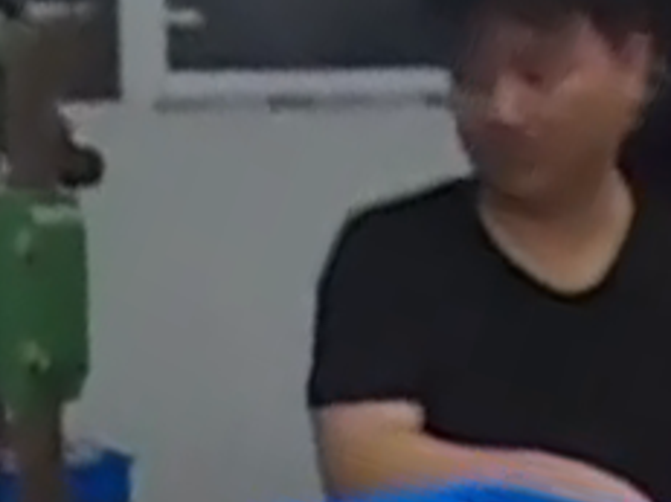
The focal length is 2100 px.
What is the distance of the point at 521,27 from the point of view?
5.588ft

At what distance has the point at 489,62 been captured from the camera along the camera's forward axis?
1813 millimetres

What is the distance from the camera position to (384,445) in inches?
68.57

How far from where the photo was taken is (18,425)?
49.38 inches

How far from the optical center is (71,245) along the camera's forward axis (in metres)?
1.194

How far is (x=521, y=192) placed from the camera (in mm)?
1869

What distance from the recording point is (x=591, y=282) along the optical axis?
189.1cm

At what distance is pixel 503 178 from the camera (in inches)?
73.67

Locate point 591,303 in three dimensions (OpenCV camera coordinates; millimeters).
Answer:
(233, 48, 1944)

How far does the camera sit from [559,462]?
5.623ft
